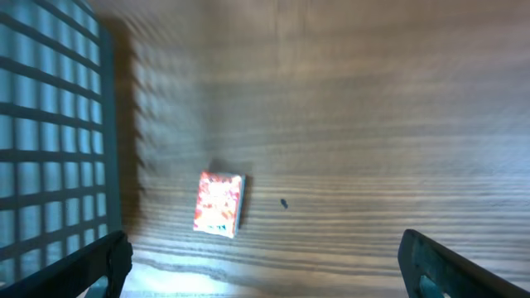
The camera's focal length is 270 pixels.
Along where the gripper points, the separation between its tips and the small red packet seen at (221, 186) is 19.0 centimeters.
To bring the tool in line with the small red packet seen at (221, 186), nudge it left.
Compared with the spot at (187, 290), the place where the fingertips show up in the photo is higher.
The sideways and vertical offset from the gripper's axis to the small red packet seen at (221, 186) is 5.1 centimeters left and 10.4 centimeters down.
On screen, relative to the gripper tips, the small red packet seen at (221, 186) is higher.
